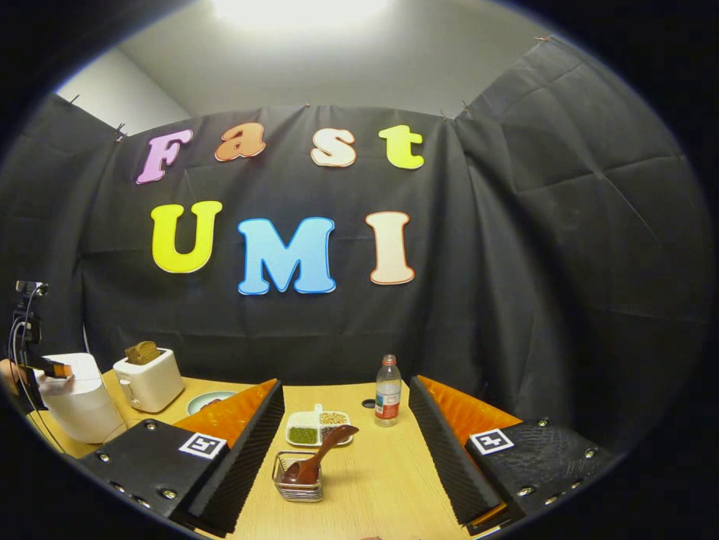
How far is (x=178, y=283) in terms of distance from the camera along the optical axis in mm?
765

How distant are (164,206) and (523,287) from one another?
1331mm

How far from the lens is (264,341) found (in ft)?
2.66

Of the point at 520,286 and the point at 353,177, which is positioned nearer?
the point at 520,286

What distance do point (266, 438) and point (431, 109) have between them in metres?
1.64

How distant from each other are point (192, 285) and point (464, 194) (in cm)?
114.8

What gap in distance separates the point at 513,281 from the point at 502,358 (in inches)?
10.79

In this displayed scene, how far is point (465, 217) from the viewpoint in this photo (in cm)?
90.7

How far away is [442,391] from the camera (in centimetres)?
11.7

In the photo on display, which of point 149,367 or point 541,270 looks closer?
point 149,367

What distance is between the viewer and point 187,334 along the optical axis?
760 mm

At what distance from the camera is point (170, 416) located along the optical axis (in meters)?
0.42

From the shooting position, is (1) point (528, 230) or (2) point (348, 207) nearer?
(1) point (528, 230)

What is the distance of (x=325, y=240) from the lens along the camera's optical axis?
0.88 m

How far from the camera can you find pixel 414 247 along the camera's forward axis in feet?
3.02

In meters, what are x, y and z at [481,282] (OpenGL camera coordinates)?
(0.433, -0.048, -0.808)

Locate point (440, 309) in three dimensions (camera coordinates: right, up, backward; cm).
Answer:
(30.3, -16.6, -88.4)

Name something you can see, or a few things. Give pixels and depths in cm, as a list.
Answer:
- bottle (388,390): 50.5 cm
